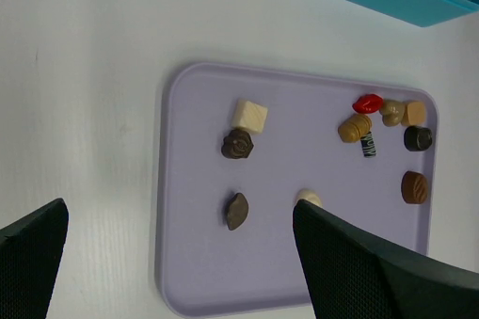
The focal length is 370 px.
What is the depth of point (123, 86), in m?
0.298
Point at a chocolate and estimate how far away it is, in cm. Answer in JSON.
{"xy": [418, 137], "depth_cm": 38.6}
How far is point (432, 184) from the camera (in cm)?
40.5
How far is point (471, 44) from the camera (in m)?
0.425
